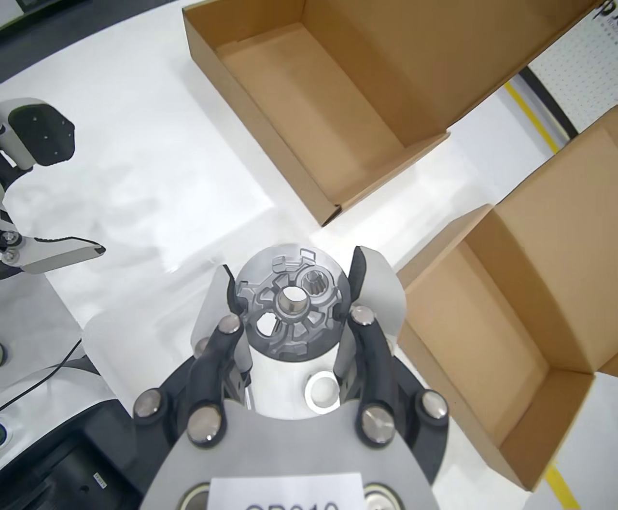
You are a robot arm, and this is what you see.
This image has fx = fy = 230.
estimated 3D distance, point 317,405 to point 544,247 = 0.364 meters
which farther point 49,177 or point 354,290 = point 49,177
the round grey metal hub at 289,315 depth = 0.102 meters
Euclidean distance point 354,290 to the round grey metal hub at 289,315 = 0.030 meters
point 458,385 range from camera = 0.316 meters
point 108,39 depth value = 0.302 meters
